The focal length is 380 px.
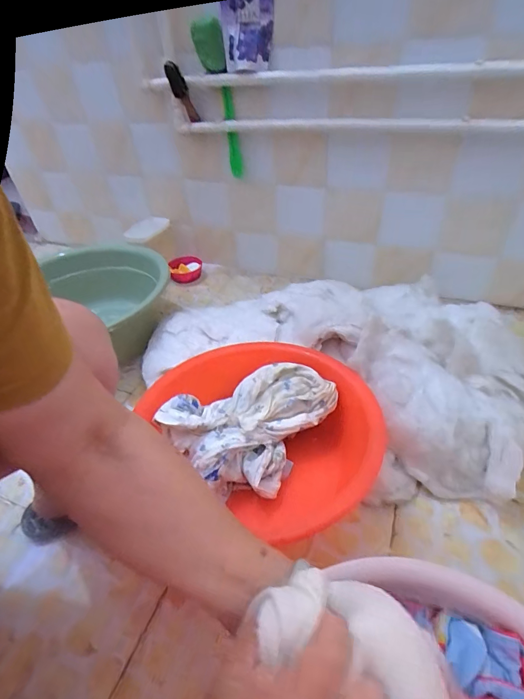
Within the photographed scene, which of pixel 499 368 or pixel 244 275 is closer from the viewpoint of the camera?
pixel 499 368

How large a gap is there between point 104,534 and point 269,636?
0.14 metres

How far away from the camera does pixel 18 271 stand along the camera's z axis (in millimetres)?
215

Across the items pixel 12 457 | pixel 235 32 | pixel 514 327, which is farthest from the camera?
pixel 514 327

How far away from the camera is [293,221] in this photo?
1.42 m

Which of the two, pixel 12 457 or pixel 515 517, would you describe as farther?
pixel 515 517

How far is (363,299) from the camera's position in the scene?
82.6 centimetres

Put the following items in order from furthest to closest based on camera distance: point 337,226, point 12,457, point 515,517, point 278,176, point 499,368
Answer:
point 337,226, point 278,176, point 499,368, point 515,517, point 12,457

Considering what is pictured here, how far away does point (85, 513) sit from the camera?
290mm

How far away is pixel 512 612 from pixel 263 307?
0.66 metres

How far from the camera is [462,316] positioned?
84.1 centimetres

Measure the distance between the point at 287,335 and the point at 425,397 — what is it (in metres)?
0.30

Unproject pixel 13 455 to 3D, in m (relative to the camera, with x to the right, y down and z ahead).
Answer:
(-0.183, 0.079, 0.283)

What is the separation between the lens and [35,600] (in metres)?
0.57

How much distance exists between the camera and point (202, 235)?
120.8cm

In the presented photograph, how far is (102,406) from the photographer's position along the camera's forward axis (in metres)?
0.30

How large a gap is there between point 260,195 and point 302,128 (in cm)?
19.0

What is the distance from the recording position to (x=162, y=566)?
29.1 centimetres

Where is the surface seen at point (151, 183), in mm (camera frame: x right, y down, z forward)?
(-334, -503, 1157)

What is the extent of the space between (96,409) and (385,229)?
3.729 ft

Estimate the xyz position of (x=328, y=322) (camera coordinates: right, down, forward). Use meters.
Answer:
(0.130, -0.053, 0.749)

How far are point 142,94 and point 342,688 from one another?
3.943 ft
